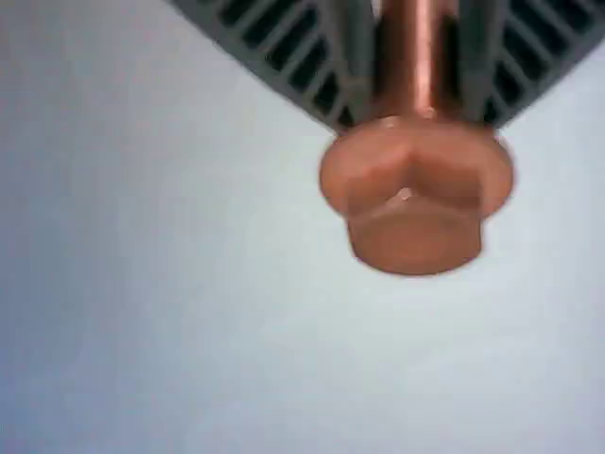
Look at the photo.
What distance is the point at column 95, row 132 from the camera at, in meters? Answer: Close to 0.292 meters.
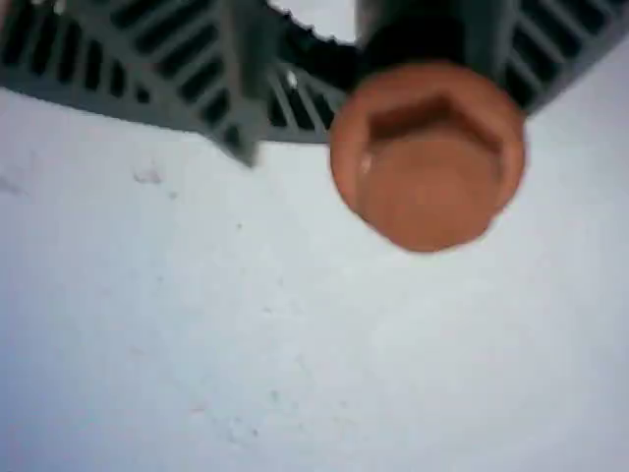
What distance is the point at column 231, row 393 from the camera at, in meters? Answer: Close to 0.248 meters.
